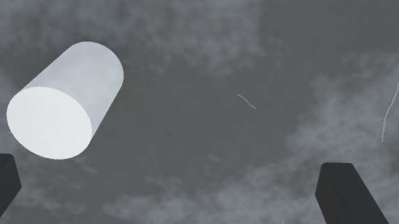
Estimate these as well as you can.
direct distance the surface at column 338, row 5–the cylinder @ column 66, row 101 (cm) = 14.0
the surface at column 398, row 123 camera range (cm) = 21.2
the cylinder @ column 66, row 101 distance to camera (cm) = 14.6
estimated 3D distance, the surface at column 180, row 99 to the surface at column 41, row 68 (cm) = 8.1
